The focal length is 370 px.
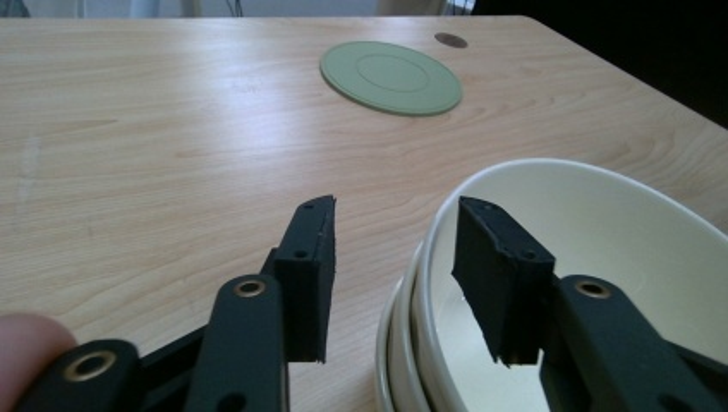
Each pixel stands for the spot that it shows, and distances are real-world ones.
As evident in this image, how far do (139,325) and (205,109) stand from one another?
195 millimetres

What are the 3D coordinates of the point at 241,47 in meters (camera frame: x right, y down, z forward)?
(-0.134, -0.173, 0.404)

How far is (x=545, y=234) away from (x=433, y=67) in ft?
1.091

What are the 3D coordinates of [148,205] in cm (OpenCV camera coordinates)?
(-13.8, -0.1, 23.7)

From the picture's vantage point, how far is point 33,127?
26.5 cm

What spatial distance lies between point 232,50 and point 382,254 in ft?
0.955

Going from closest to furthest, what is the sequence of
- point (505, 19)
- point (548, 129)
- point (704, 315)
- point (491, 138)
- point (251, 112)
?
point (704, 315), point (251, 112), point (491, 138), point (548, 129), point (505, 19)

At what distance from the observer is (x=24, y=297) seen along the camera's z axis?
0.185 m

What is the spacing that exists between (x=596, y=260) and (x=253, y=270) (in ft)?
0.578

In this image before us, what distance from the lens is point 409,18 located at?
558 mm

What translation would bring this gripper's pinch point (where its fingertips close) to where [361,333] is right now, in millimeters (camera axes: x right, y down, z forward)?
(-11, 62, 91)

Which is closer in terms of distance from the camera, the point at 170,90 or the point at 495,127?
the point at 170,90

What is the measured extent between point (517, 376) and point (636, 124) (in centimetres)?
41.3

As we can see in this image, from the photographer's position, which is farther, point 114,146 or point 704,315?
point 114,146

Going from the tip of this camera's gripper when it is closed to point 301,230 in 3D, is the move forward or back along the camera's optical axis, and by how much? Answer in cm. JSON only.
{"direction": "back", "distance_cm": 2.6}

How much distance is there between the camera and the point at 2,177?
0.761ft

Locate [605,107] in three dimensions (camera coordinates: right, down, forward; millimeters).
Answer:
(304, -125, 467)

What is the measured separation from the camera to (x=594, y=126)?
42.5cm

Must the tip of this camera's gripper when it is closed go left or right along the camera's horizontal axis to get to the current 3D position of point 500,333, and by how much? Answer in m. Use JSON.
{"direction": "right", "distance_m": 0.018}

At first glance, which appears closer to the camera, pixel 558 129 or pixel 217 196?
pixel 217 196

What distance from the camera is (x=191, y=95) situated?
0.327 metres

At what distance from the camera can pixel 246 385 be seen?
0.164 ft

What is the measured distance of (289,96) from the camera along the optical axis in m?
0.352

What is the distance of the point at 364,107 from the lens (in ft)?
1.192

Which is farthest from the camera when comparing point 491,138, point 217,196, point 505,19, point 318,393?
point 505,19

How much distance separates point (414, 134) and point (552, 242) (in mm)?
202

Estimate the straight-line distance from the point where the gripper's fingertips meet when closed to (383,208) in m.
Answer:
0.160
